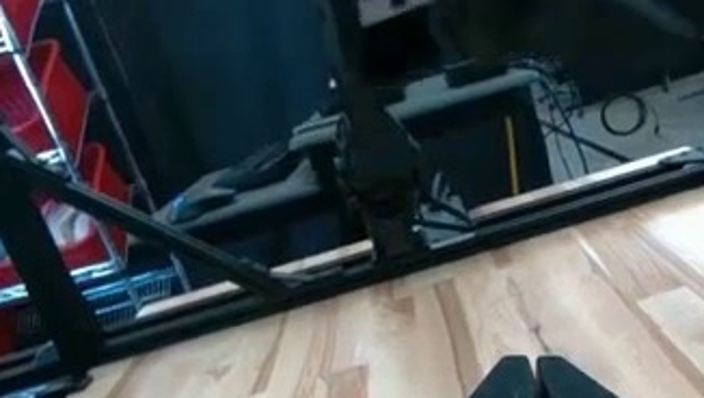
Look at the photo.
(1) does the camera sit more than 440 centimetres from the spot at pixel <72, 78>
a: No
b: Yes
Solution: a
(2) does the camera sit more than 40 centimetres from the spot at pixel <674, 277>
a: Yes
b: No
Solution: a
(3) does the camera sit more than 67 centimetres from the spot at pixel <428, 70>
a: No
b: Yes
Solution: a
